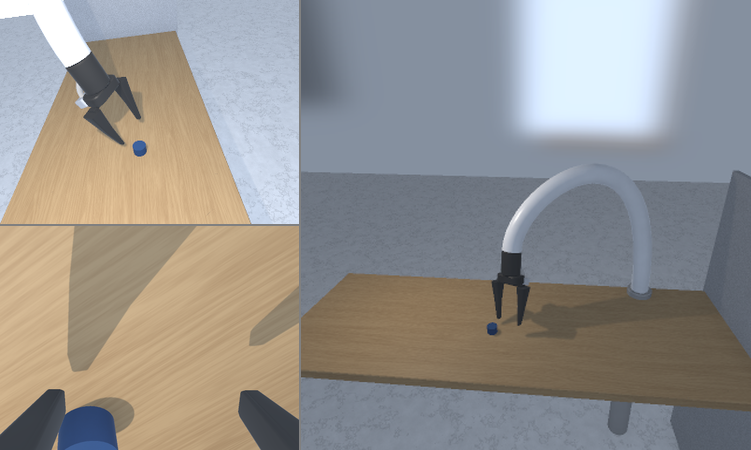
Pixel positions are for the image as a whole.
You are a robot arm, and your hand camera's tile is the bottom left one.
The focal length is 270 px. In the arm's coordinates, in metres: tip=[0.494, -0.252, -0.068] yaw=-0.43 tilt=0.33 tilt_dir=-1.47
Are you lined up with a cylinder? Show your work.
Cylinder: at (87, 430)
Spot straight below the gripper: (140, 363)
Error right in the picture ≈ -0.030 m
Error up in the picture ≈ -0.027 m
Picture right, in the arm's axes = (cos(yaw), sin(yaw)) = (cos(-0.43), sin(-0.43)) = (0.909, -0.417)
Picture up, in the arm's axes = (-sin(yaw), cos(yaw)) = (0.417, 0.909)
Move = error right · picture right + error up · picture up = -0.030 · (0.909, -0.417) + (-0.027) · (0.417, 0.909) = (-0.039, -0.012) m
New position = tip + move = (0.494, -0.252) + (-0.039, -0.012) = (0.455, -0.264) m
Distance to move = √((-0.039)² + (-0.012)²) = 0.041 m
Lined up (within 0.02 m)? 0.041 ≥ 0.02, so no
